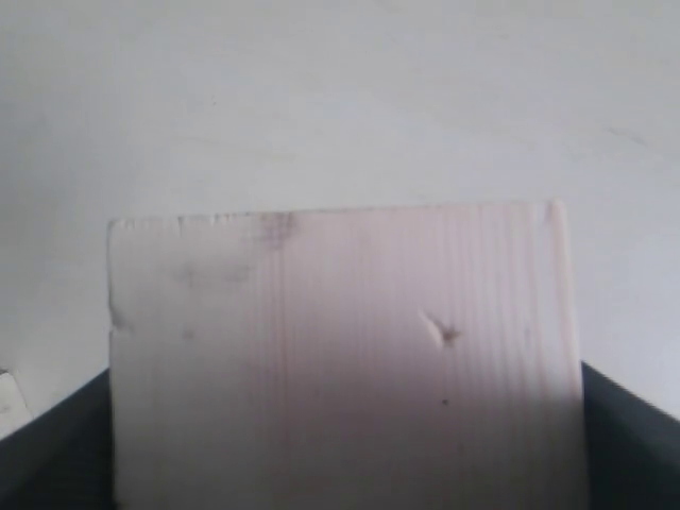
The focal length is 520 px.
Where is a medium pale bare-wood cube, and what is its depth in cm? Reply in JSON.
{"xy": [378, 358], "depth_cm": 7.6}
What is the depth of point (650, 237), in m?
0.31
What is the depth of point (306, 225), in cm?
7.9
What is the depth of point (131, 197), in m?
0.28
